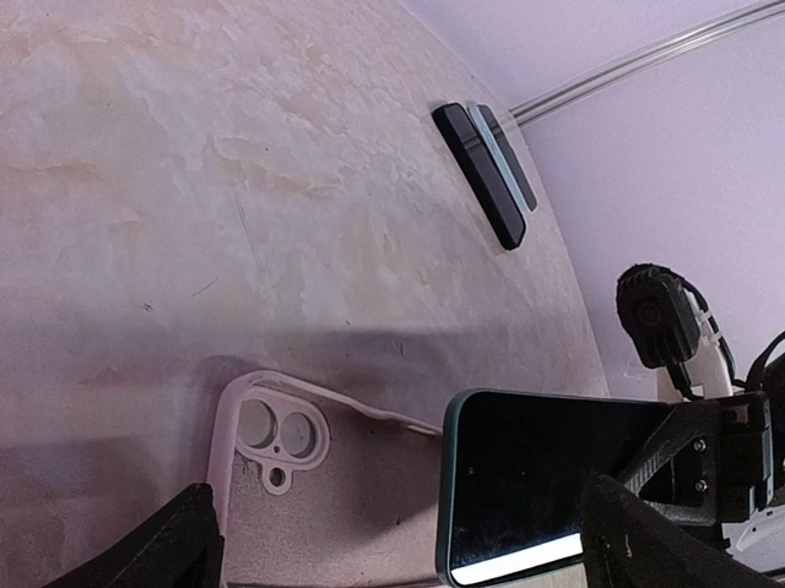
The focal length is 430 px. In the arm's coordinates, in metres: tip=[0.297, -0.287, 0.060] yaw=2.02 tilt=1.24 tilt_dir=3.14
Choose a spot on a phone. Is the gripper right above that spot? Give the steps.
Phone: at (454, 123)
Spot straight below the gripper: (267, 512)
Error right in the image ≈ 0.131 m
Error up in the image ≈ 0.319 m
Image right, in the arm's axes = (cos(yaw), sin(yaw)) = (cos(2.02), sin(2.02)) = (-0.434, 0.901)
Image up, in the arm's axes = (-sin(yaw), cos(yaw)) = (-0.901, -0.434)
Move = error right * image right + error up * image up = 0.131 * (-0.434, 0.901) + 0.319 * (-0.901, -0.434) = (-0.344, -0.020) m
Target = tip + move = (0.297, -0.287) + (-0.344, -0.020) = (-0.047, -0.307) m
Length of the move = sqrt((-0.344)^2 + (-0.020)^2) = 0.345 m
Lined up (within 0.02 m)? 0.345 >= 0.02, so no
